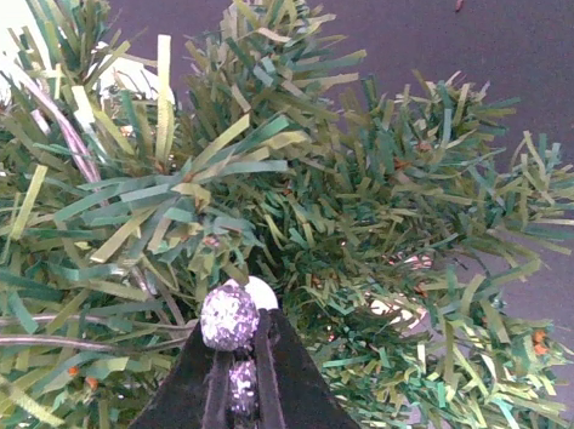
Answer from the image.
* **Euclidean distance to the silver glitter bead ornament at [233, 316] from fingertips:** 26 millimeters
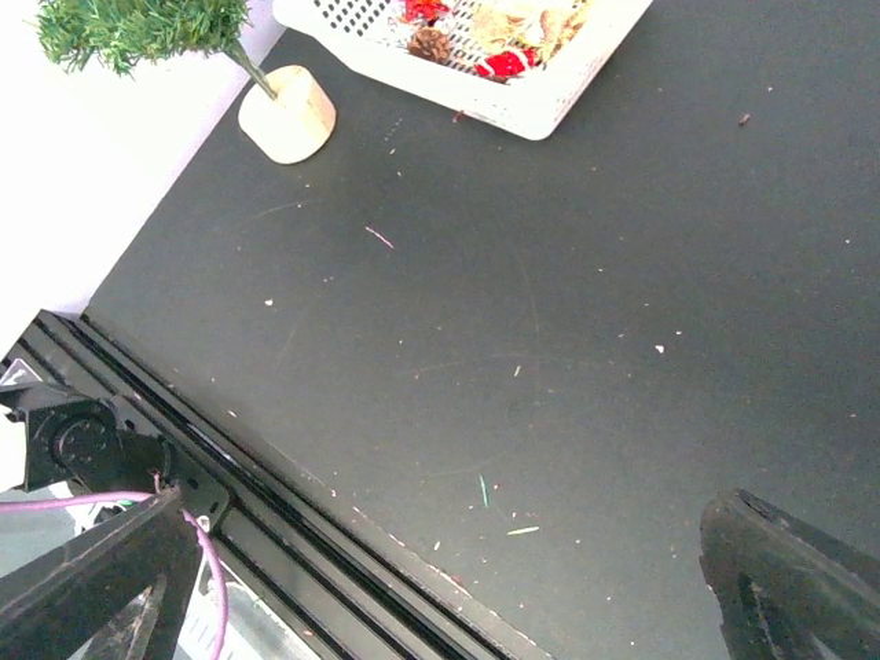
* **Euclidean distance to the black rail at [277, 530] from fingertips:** 403 millimeters
